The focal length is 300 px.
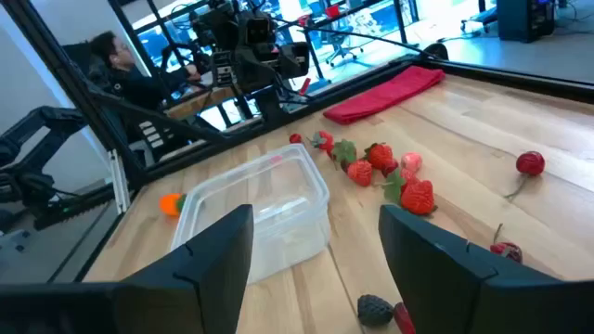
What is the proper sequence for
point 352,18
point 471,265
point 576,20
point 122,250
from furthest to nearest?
point 352,18 > point 576,20 > point 122,250 > point 471,265

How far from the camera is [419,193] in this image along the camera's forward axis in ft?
0.99

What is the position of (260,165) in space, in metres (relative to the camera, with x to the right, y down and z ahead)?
(-0.053, -0.002, 0.443)

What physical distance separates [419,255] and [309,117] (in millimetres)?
636

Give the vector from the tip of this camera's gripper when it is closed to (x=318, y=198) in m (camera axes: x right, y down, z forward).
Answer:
(0.011, 0.012, 0.190)

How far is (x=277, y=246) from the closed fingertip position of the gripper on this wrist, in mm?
201

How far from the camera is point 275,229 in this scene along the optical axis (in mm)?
282

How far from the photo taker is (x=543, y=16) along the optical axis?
2.86 meters

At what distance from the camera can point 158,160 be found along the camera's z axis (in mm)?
807

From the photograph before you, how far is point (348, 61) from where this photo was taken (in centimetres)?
415.7

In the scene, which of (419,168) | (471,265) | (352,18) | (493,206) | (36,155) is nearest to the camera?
(471,265)

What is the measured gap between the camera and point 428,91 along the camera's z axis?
57.8cm

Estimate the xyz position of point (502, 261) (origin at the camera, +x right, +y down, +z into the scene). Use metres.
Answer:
(0.046, 0.021, 0.067)

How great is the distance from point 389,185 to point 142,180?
0.60m

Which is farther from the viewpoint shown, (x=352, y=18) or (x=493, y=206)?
(x=352, y=18)

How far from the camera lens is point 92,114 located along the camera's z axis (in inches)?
24.75

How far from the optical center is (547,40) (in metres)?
2.72

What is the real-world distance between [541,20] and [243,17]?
3.58 m

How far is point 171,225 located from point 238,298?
45.0 centimetres

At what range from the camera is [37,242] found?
2836 millimetres

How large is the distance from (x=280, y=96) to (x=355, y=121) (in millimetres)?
205

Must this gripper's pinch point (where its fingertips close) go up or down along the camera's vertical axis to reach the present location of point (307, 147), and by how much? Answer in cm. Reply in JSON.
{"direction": "up", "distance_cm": 5.3}

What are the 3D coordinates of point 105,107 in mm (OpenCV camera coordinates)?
(-410, -127, 644)

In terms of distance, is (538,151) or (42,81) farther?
(42,81)

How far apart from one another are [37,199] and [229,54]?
0.59 m

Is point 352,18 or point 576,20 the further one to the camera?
point 352,18

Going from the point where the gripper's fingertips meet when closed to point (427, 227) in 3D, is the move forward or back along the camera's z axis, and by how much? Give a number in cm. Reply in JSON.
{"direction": "back", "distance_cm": 2.3}
